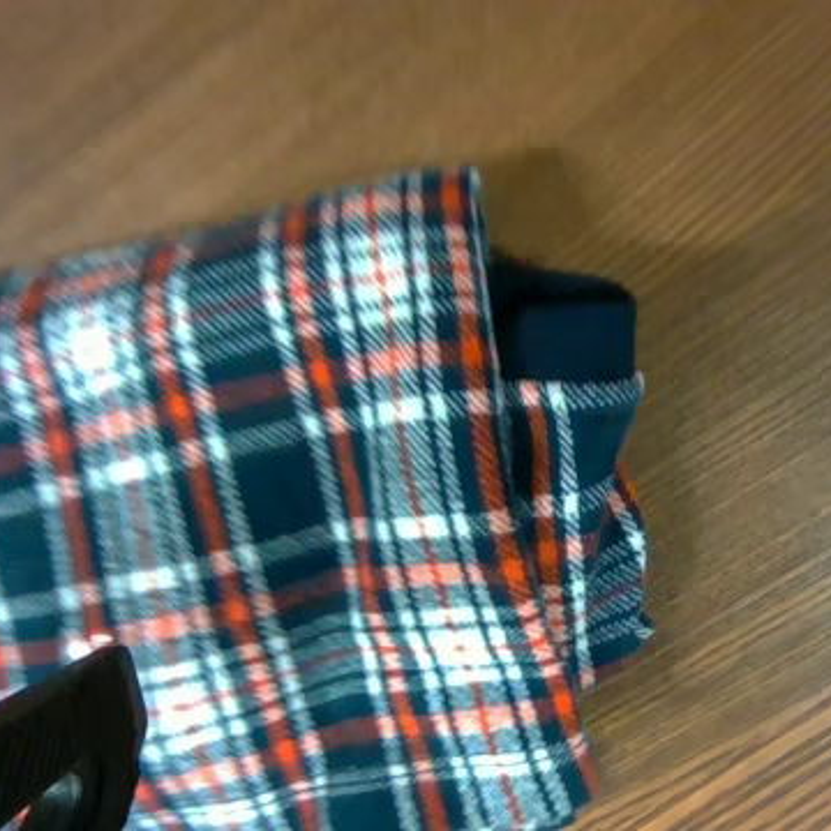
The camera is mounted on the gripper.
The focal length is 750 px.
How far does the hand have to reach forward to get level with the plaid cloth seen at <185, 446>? 9 centimeters more.
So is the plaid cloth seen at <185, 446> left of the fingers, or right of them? Left.
